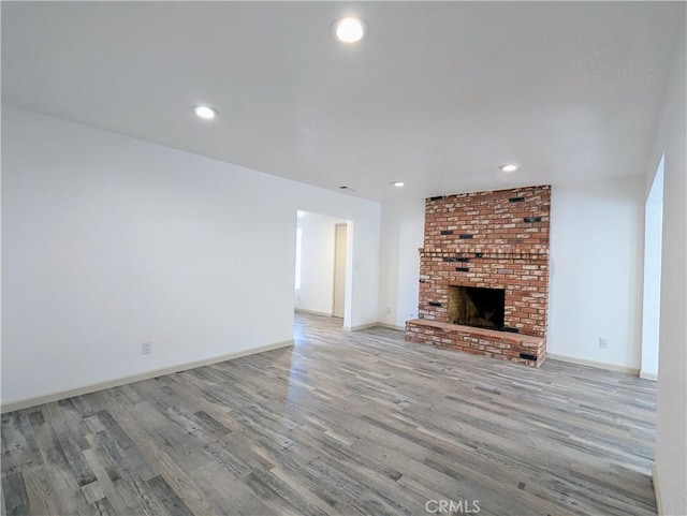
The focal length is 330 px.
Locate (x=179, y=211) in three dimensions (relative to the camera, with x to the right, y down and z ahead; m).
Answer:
(-1.80, -0.51, 3.62)

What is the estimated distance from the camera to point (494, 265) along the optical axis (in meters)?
5.00

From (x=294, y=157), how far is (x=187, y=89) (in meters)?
1.48

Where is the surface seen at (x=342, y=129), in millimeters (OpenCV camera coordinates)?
(-5, -1098, 2803)

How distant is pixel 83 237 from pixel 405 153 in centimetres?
314

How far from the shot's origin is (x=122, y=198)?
3203mm

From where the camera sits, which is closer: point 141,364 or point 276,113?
point 276,113

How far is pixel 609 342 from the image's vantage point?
164 inches

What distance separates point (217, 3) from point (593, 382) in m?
4.73

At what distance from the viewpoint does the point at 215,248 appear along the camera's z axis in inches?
155

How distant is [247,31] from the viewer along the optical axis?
1648 mm

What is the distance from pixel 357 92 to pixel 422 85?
1.38ft

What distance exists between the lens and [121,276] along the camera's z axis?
320 centimetres

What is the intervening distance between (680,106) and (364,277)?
496cm

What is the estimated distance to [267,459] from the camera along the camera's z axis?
6.89 feet

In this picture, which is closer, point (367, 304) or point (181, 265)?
point (181, 265)

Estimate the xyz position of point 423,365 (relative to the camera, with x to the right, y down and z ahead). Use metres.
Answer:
(1.00, 1.34, 4.11)

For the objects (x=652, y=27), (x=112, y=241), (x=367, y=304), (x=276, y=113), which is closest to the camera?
(x=652, y=27)

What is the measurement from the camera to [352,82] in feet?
6.79

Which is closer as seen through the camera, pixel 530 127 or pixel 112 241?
pixel 530 127

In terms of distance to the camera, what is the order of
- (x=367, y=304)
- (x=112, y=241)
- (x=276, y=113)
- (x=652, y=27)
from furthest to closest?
1. (x=367, y=304)
2. (x=112, y=241)
3. (x=276, y=113)
4. (x=652, y=27)

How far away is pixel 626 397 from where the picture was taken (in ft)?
10.7

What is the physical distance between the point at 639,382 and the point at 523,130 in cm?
324
